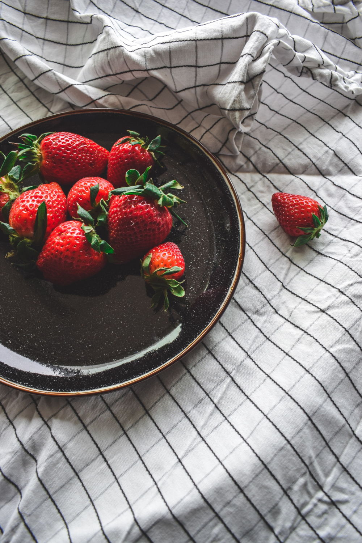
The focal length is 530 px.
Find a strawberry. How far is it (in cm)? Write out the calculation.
Pixel: (139, 215)
Endpoints: (118, 263), (149, 166)
Size in the image = sqrt((149 - 118)**2 + (263 - 166)**2) = 102 px
True size ~ 5.4 cm
Distance from the camera = focal length * true size / size in the image = 530 * 5.4 / 102 = 28.1 cm
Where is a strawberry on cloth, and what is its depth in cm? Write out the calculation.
Pixel: (299, 216)
Endpoints: (272, 195), (320, 232)
Size in the image = sqrt((320 - 272)**2 + (232 - 195)**2) = 61 px
True size ~ 3.6 cm
Distance from the camera = focal length * true size / size in the image = 530 * 3.6 / 61 = 31.3 cm
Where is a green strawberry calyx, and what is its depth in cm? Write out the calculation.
Pixel: (151, 190)
Endpoints: (125, 180), (184, 202)
Size in the image = sqrt((184 - 125)**2 + (202 - 180)**2) = 63 px
True size ~ 3.3 cm
Distance from the camera = focal length * true size / size in the image = 530 * 3.3 / 63 = 27.8 cm
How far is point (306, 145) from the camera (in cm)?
34.2
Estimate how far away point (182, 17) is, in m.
0.363
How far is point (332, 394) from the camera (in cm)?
29.2
